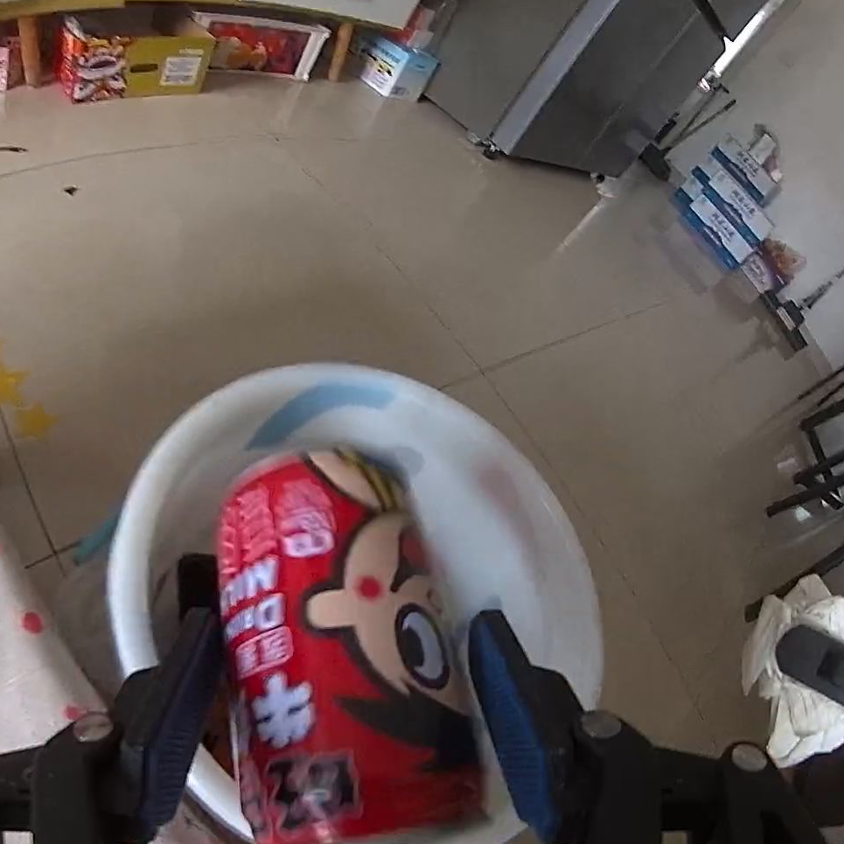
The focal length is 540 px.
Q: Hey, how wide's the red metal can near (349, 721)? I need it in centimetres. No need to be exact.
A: 4
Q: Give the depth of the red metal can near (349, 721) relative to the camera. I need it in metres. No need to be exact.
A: 0.08
